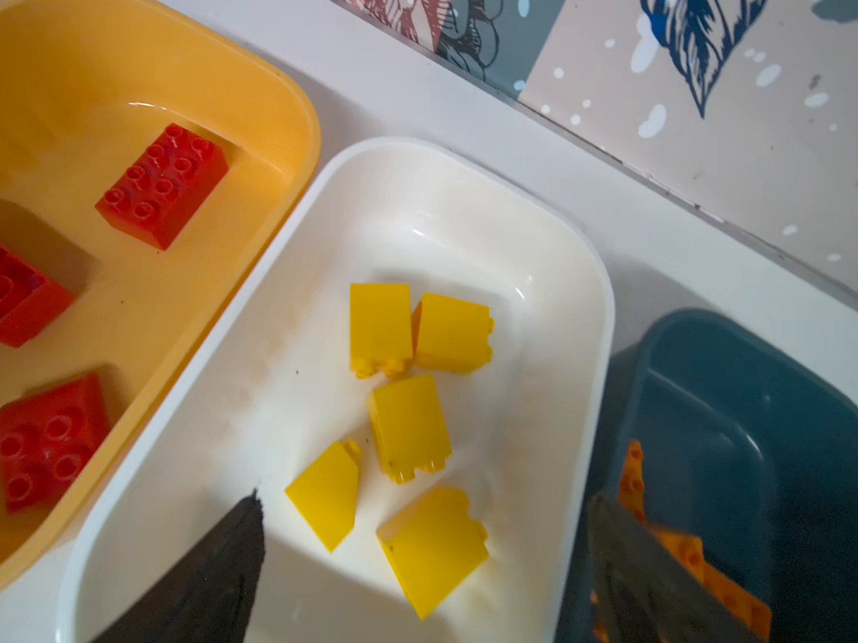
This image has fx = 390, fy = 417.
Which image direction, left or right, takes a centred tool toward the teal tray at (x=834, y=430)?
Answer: Right.
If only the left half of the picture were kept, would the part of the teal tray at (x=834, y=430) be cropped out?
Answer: Yes.
